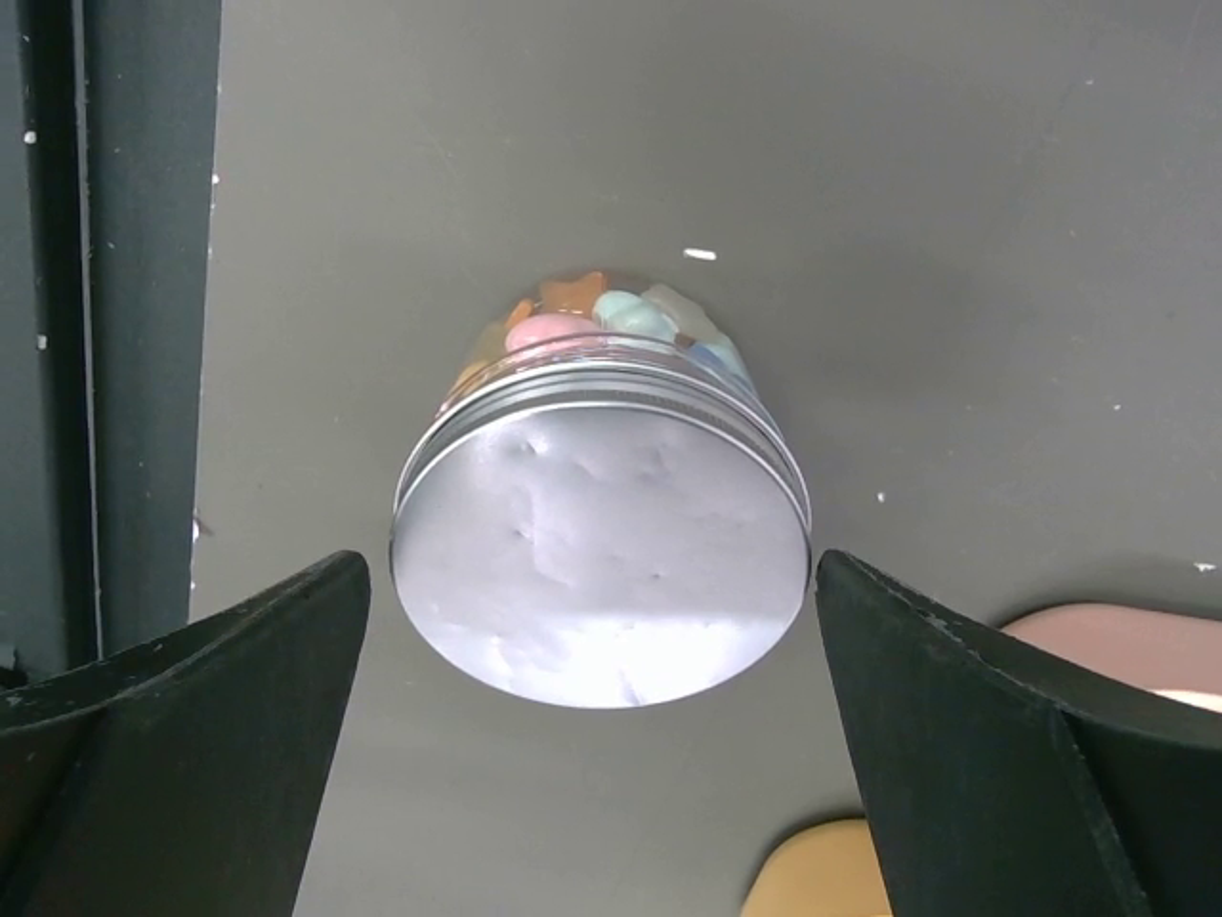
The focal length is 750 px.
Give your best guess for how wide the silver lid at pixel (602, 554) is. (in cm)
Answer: My estimate is 8.0cm.
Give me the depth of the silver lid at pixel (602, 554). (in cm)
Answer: About 14.3cm from the camera.
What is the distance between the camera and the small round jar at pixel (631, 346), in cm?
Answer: 15.0cm, roughly.
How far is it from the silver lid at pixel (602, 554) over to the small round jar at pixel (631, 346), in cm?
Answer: Estimated: 4.2cm.
